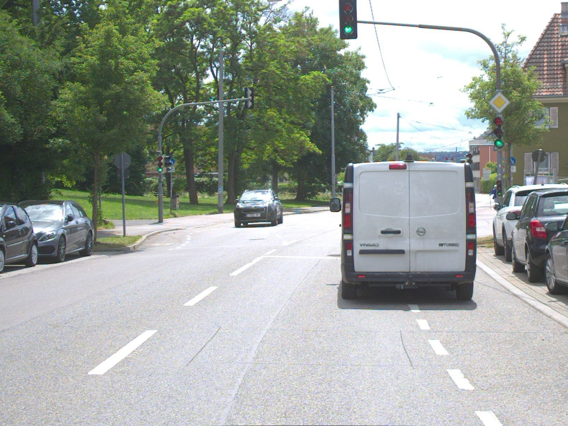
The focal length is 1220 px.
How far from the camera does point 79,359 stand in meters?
10.9

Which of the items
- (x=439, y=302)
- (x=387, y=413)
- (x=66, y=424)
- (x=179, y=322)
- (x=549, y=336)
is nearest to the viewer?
(x=66, y=424)

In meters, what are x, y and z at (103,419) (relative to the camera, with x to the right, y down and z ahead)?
(-1.20, 1.37, 8.13)

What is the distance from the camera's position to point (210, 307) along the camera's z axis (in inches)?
624

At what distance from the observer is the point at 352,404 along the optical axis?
28.8ft

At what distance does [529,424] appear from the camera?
814 centimetres

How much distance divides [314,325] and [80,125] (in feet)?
71.7

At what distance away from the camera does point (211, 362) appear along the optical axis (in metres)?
10.8

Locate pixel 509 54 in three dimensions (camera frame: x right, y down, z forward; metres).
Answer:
(6.31, -4.40, 33.86)

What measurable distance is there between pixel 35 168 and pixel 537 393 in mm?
32284

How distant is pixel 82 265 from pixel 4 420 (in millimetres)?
18953

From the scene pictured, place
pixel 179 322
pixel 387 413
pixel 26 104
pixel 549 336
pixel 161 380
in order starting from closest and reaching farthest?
pixel 387 413
pixel 161 380
pixel 549 336
pixel 179 322
pixel 26 104

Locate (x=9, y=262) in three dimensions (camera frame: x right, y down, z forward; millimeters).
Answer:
(-5576, 993, 24803)

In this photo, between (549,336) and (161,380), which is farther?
(549,336)

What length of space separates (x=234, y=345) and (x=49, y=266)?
616 inches

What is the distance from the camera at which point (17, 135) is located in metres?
33.4

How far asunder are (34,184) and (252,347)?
94.0 feet

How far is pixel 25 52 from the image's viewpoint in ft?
113

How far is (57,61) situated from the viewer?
3564cm

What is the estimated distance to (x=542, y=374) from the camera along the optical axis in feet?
33.6

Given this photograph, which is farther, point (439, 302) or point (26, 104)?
point (26, 104)

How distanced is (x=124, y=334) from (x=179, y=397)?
13.1 ft

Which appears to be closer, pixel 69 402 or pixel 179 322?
pixel 69 402
